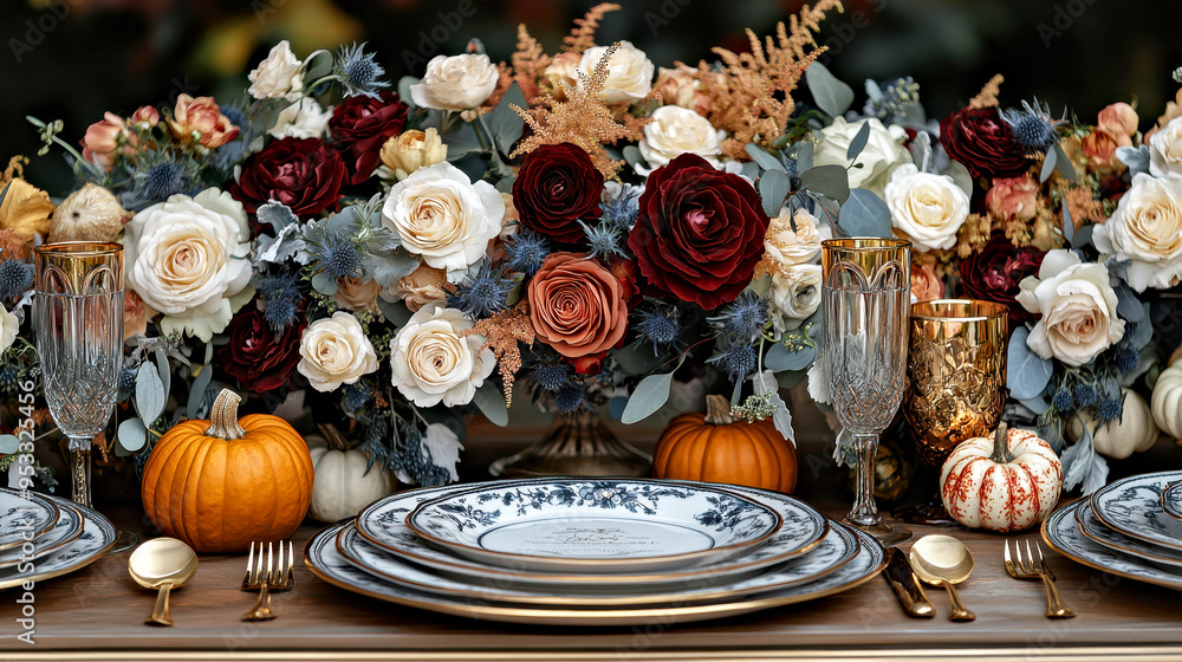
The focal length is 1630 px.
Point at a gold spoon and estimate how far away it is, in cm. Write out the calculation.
Location: (943, 568)
Opposite edges: (926, 536), (971, 620)
Span in the image = sqrt((971 - 926)^2 + (620 - 536)^2) = 95 px
Actual span: about 5.5 cm
Distance from the camera = focal length * actual span / span in the image = 1630 * 5.5 / 95 = 94.4 cm
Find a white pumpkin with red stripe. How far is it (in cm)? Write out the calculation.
Location: (1001, 481)
Opposite edges: (940, 491), (1062, 471)
Span in the image = sqrt((1062 - 940)^2 + (491 - 471)^2) = 124 px
Actual span: about 7.7 cm
Distance from the camera = focal length * actual span / span in the image = 1630 * 7.7 / 124 = 101.2 cm
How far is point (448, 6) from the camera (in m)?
1.40
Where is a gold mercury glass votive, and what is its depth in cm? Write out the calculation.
Location: (954, 372)
Opposite edges: (937, 466), (967, 299)
Span in the image = sqrt((967 - 937)^2 + (466 - 299)^2) = 170 px
Actual span: about 11.0 cm
Distance from the camera = focal length * actual span / span in the image = 1630 * 11.0 / 170 = 105.5 cm
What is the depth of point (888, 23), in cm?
140.6
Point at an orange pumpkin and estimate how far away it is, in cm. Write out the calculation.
Location: (228, 479)
Opposite edges: (141, 493), (311, 466)
Span in the image = sqrt((311 - 141)^2 + (493 - 466)^2) = 172 px
Actual span: about 10.4 cm
Distance from the camera = focal length * actual span / span in the image = 1630 * 10.4 / 172 = 98.6 cm
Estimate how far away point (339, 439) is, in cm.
109.4
